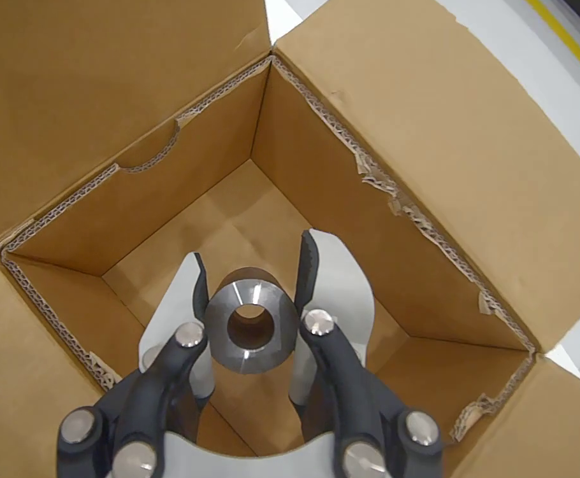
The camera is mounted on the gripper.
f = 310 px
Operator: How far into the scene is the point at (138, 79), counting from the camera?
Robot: 0.168 m
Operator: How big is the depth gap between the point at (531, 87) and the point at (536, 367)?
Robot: 1.239 m
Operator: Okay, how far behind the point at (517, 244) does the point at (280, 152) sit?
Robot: 0.078 m
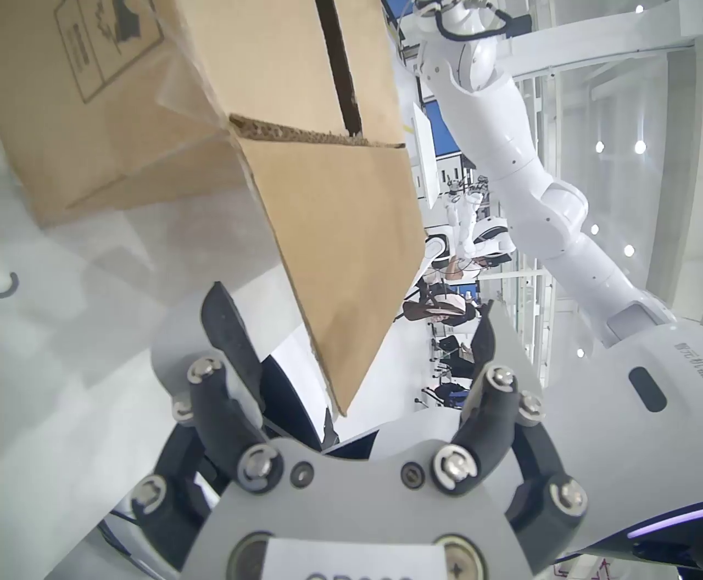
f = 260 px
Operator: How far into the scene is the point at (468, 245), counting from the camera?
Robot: 1.783 m
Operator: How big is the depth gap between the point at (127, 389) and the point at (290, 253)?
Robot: 0.076 m
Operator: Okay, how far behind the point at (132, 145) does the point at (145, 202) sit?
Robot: 0.096 m
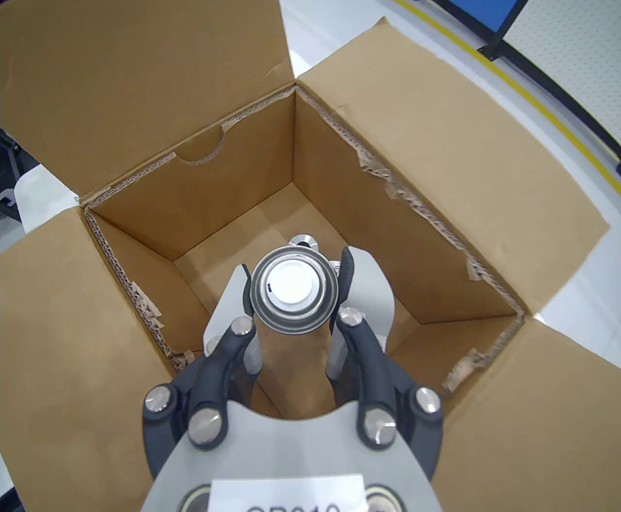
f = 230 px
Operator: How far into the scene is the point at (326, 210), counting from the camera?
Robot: 0.343 m
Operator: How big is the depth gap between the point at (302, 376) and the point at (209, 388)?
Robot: 0.229 m
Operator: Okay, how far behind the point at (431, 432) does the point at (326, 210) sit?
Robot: 0.279 m
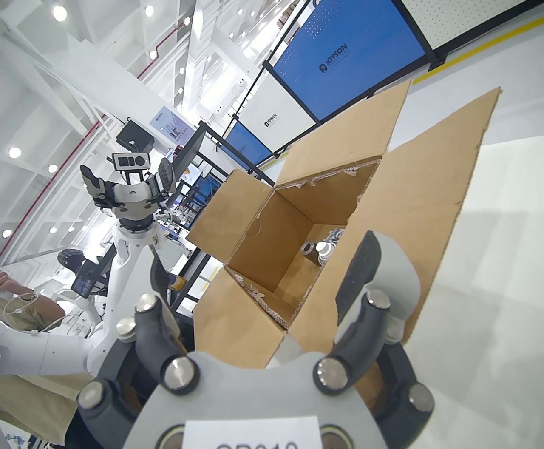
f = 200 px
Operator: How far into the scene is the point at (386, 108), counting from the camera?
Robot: 0.279 m
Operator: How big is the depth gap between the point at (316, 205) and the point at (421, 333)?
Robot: 0.223 m
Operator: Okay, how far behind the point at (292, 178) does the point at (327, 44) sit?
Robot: 1.558 m
